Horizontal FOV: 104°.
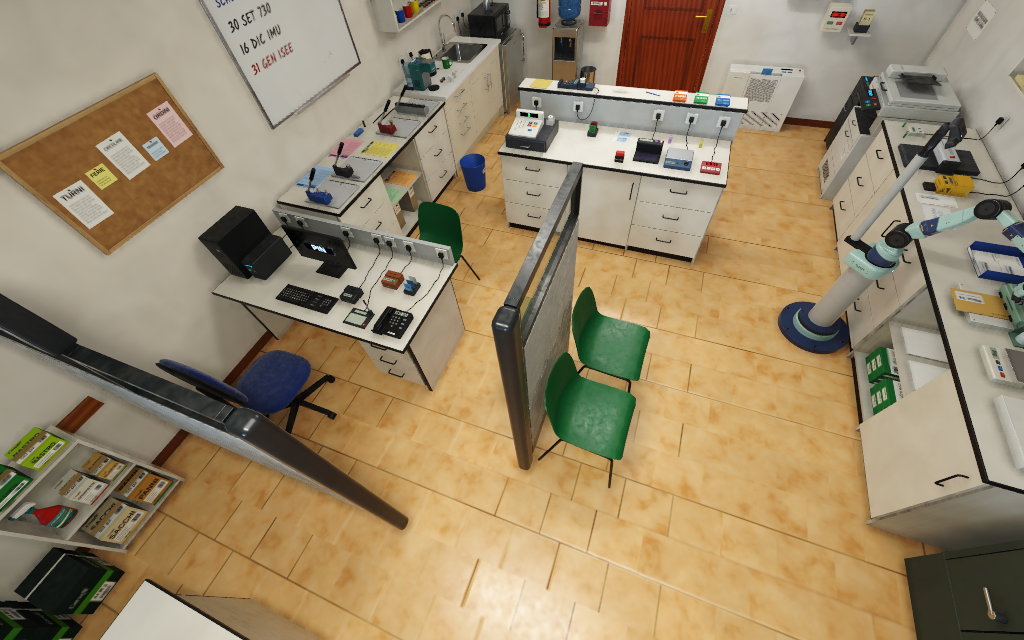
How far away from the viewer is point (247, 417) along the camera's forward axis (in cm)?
120.3

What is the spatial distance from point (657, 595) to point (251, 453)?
2290 millimetres

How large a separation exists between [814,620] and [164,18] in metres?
4.862

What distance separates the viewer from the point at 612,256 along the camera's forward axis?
3.785m

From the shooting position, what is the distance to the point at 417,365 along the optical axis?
9.035ft

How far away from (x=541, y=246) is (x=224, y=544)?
2.762 meters

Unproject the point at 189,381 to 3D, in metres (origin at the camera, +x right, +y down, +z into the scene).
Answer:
(-1.724, 0.329, 2.134)

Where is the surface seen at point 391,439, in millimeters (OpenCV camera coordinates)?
(-865, 858, 2864)

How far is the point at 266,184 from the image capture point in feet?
10.176

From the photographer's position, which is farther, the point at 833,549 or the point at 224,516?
the point at 224,516

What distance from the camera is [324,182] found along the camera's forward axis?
327.2 cm

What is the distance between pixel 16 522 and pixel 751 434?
14.223 ft

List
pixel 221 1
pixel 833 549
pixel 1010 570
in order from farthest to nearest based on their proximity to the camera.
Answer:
pixel 221 1, pixel 833 549, pixel 1010 570

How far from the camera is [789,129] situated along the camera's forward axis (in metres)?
4.836

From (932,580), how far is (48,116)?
16.304ft

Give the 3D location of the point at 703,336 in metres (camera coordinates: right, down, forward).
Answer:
(1.531, 0.132, 3.191)

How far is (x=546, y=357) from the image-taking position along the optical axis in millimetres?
2243

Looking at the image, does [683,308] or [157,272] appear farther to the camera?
[683,308]

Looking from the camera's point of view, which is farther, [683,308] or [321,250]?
[683,308]

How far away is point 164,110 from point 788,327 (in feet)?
14.712

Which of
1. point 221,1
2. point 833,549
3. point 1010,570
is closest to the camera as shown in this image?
point 1010,570

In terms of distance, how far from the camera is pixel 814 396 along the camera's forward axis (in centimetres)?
283.3

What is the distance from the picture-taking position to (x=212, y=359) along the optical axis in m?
3.042
